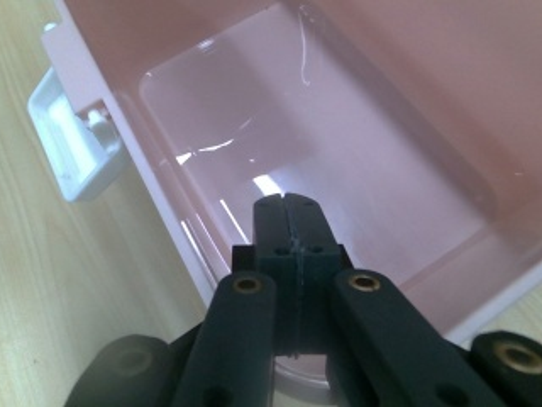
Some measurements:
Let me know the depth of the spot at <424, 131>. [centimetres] about 22.8 cm
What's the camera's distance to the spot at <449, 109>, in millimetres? about 222 mm
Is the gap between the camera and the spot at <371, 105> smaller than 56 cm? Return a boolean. true
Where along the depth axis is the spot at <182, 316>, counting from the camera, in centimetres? about 19.7 cm
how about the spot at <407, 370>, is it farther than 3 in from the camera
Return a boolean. false
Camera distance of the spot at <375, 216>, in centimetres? about 21.2 cm
